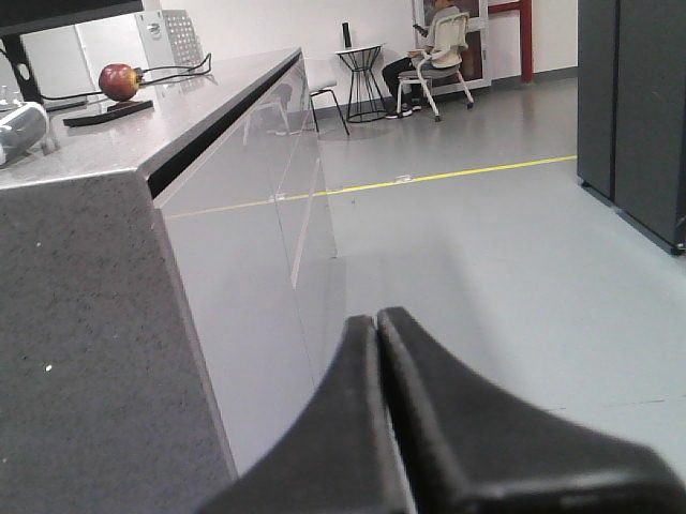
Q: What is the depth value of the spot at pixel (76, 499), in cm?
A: 60.0
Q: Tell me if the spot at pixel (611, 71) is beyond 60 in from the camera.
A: yes
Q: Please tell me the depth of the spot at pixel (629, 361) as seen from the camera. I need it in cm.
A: 142.1
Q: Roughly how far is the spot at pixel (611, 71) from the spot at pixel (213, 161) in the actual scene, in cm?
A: 197.0
